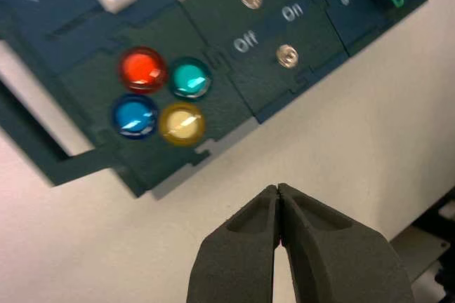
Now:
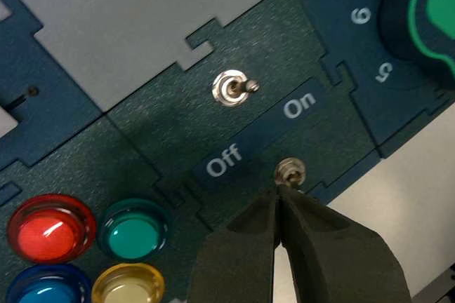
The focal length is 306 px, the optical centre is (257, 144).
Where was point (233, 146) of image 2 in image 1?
[250, 31]
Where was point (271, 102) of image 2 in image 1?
[273, 6]
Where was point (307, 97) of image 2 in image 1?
[296, 6]
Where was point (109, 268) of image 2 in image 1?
[172, 105]
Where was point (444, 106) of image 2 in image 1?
[389, 25]
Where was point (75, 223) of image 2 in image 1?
[158, 63]
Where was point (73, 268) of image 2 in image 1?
[151, 99]
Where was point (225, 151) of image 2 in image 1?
[245, 34]
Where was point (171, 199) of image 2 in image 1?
[213, 62]
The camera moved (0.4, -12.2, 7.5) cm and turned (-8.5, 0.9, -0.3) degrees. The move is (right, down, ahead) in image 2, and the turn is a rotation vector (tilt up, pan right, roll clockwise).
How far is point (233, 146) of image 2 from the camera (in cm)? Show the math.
Same point in image 1: (250, 31)
Lens distortion: small
Corrected for the turn = (250, 31) rotated by (8.5, -0.9, 0.3) degrees = (245, -24)
Parallax in y = -24 - 146 = -170 px
Pixels from centre = -24 - 144 = -168 px
Depth = (focal length * move down - pixels from centre * move ahead) / parallax = (306 * (-12.2) - (-168) * 7.5) / (-170) = (-3733.2 - (-1260)) / (-170) = -2473.2 / (-170) = 14.5 cm
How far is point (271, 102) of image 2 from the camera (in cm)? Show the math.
Same point in image 1: (273, 6)
Lens distortion: small
Corrected for the turn = (273, 6) rotated by (8.5, -0.9, 0.3) degrees = (270, -53)
Parallax in y = -53 - 102 = -155 px
Pixels from centre = -53 - 144 = -197 px
Depth = (focal length * move down - pixels from centre * move ahead) / parallax = (306 * (-12.2) - (-197) * 7.5) / (-155) = (-3733.2 - (-1477.5)) / (-155) = -2255.7 / (-155) = 14.6 cm
